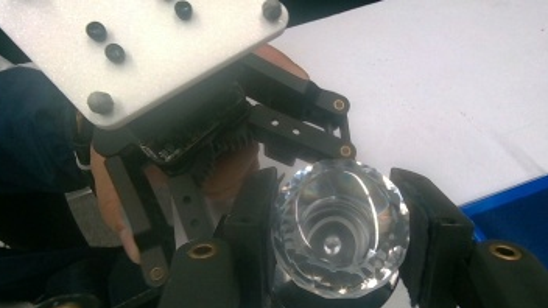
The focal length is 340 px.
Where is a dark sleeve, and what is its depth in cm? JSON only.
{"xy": [25, 112], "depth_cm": 20.2}
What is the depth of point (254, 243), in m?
0.074
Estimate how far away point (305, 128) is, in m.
0.146
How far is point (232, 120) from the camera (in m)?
0.141
